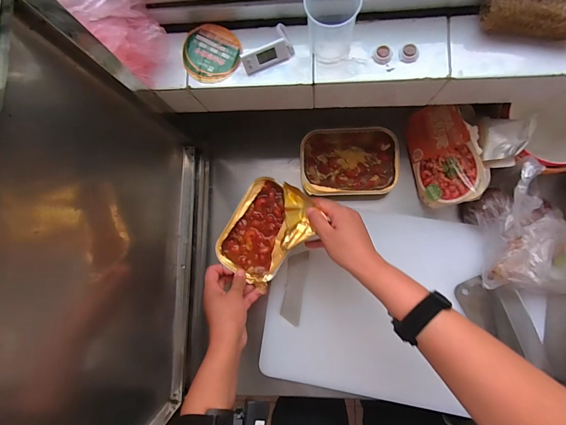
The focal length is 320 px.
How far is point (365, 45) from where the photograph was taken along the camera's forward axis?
14.40 inches

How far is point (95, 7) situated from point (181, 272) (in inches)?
14.01

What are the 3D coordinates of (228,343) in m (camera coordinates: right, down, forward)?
(-0.068, 0.165, 0.410)

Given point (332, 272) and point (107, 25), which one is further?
point (332, 272)

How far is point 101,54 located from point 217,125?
308 mm

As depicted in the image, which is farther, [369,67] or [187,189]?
[187,189]

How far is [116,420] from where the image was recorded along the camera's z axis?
1.380 feet

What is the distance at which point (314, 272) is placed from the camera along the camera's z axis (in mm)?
546

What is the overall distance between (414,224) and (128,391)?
504mm

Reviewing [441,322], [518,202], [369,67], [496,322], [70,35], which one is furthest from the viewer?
[496,322]

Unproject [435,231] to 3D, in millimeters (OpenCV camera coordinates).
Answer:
(253, 32, 534)

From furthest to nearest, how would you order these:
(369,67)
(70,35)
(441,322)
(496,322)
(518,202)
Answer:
(496,322) > (518,202) > (369,67) > (441,322) > (70,35)

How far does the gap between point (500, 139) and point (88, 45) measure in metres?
0.50

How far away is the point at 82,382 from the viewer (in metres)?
0.41

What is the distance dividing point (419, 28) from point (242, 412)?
0.49m

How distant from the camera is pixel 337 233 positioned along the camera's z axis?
1.381 feet

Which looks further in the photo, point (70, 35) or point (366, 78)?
point (366, 78)

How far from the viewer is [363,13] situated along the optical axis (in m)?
0.36

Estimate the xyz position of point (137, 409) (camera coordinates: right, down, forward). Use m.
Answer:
(-0.199, 0.269, 0.447)

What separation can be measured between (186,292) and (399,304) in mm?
322

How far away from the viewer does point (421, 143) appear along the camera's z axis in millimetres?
532

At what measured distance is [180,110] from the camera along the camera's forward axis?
461 millimetres

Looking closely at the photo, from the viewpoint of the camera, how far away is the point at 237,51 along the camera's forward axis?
385 mm
